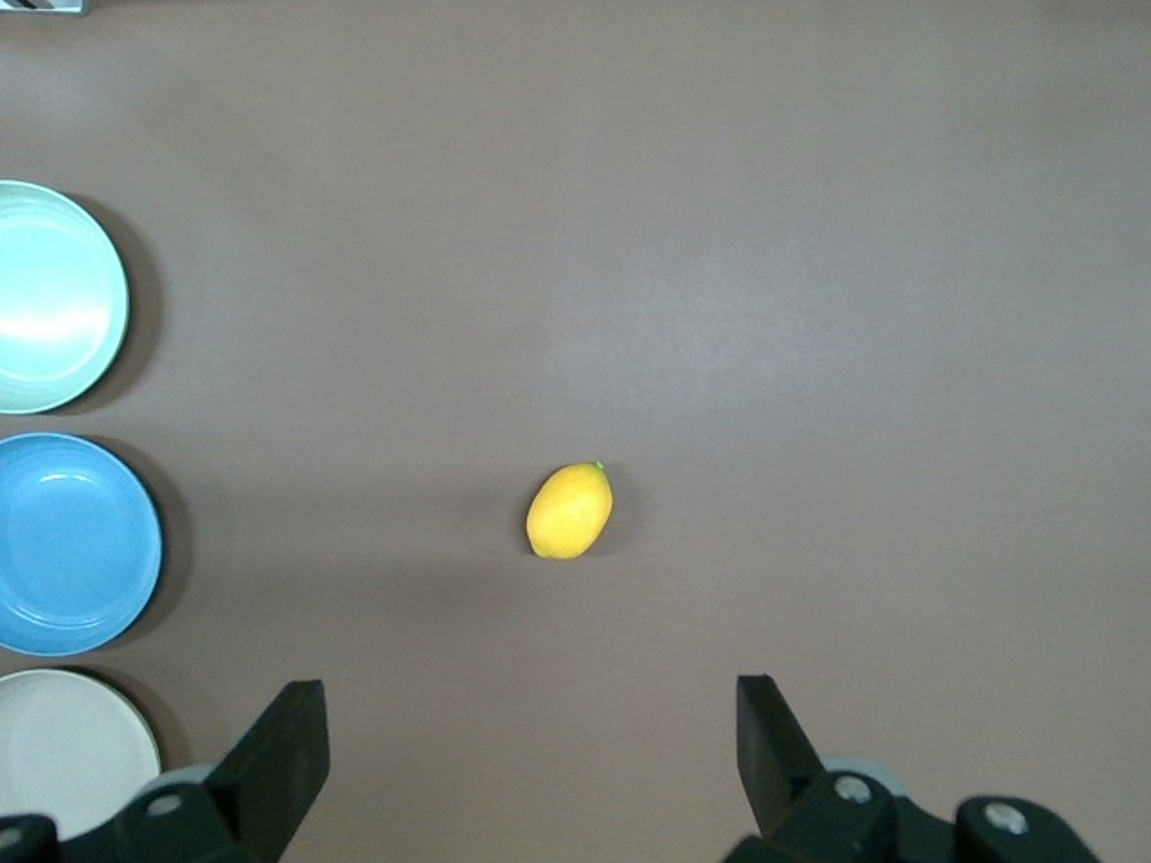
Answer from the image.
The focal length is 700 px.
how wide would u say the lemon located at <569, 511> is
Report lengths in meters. 0.067
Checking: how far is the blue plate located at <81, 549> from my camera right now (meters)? 0.621
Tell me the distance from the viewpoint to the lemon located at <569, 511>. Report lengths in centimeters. 56.8
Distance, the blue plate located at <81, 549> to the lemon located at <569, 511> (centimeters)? 44.5
